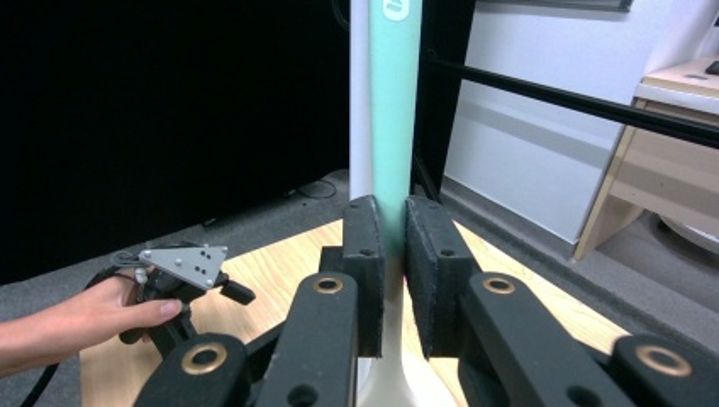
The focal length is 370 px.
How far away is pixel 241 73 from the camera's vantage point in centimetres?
139.0

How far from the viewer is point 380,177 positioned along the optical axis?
9.6cm

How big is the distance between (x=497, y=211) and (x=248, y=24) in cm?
132.1

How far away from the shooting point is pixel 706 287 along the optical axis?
4.540ft

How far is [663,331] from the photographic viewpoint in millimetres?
1205

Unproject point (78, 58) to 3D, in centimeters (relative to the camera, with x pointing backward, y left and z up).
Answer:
(-109.2, 83.6, 43.2)

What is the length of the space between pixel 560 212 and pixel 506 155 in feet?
1.078

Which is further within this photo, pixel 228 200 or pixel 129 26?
pixel 228 200

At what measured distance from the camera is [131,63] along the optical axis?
1.171 meters

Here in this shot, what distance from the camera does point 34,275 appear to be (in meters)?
1.311

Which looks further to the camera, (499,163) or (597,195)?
(499,163)

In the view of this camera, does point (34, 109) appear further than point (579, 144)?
No

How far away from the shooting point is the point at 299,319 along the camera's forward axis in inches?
2.38

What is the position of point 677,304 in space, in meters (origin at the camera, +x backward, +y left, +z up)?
(-1.305, -1.136, -0.362)

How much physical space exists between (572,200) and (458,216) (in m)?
0.492

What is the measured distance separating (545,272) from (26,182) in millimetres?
1847

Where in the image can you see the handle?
[394, 119]

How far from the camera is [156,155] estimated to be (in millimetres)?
1351
